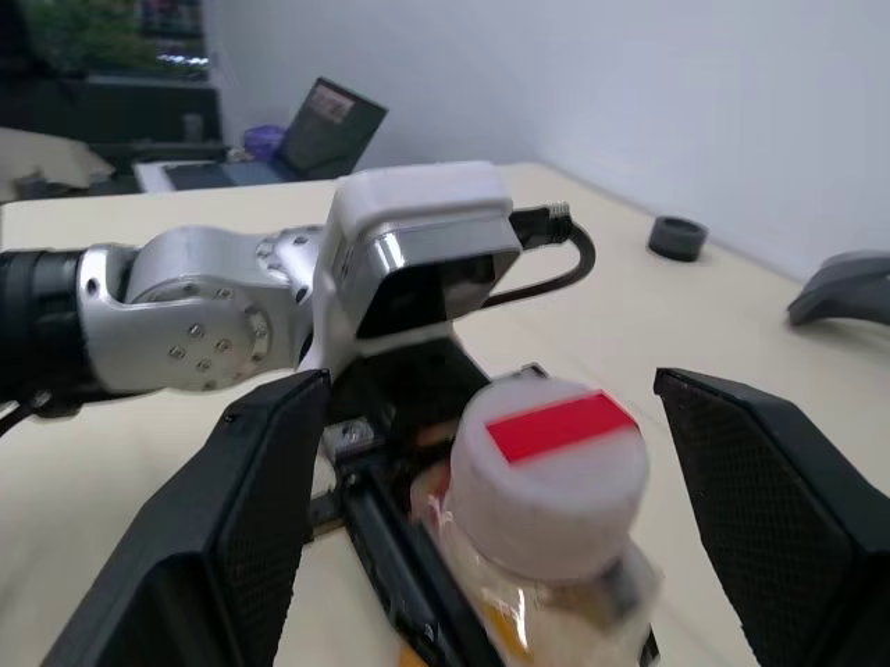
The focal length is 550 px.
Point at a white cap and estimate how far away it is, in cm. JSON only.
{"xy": [548, 455], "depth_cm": 10.2}
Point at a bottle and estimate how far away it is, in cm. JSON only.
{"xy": [530, 510], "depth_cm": 9.8}
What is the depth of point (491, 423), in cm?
10.8
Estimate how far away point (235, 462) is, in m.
0.069
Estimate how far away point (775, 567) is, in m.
0.070
